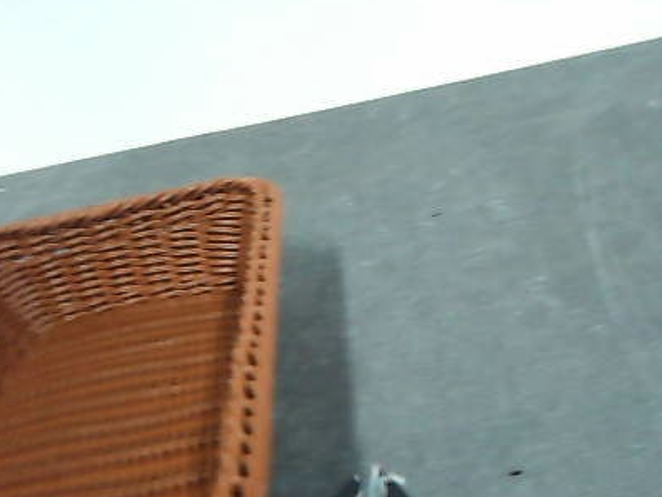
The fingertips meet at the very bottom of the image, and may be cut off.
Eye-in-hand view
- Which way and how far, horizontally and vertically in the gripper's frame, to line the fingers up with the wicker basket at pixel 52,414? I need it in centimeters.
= left by 15.8 and down by 9.0
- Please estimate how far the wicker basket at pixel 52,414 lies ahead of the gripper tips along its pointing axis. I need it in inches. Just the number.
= 8.5
